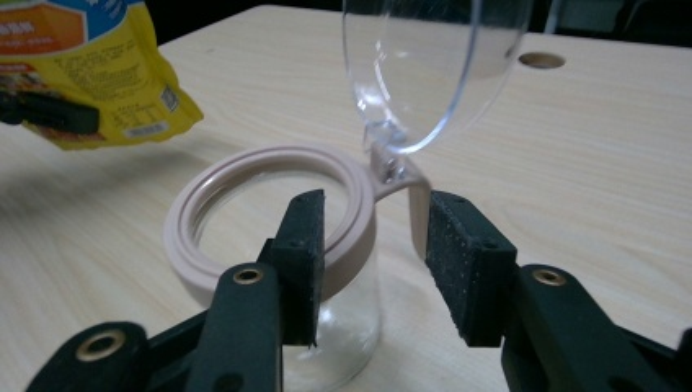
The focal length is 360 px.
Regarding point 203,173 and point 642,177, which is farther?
point 642,177

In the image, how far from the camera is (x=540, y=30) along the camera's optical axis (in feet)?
5.22

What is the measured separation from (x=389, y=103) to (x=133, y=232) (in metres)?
0.23

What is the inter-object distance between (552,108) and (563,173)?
0.325 ft

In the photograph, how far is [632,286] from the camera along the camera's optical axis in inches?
7.72

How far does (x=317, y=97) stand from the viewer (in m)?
0.40

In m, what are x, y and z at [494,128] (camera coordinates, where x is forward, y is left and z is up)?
(0.320, -0.134, 0.061)

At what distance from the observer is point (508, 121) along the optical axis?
32.5 centimetres

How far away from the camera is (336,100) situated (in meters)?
0.39

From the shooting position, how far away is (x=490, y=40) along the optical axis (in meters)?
0.08

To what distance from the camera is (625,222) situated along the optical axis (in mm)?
228

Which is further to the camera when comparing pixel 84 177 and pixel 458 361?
pixel 84 177

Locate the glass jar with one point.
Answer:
[240, 226]

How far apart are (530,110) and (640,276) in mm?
187

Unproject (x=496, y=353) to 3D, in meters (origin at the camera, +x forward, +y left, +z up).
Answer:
(0.176, -0.076, -0.079)

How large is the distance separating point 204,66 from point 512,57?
49.4cm

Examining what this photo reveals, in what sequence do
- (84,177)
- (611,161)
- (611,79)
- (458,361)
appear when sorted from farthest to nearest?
(611,79), (84,177), (611,161), (458,361)

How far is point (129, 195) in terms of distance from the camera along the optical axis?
29.9 cm
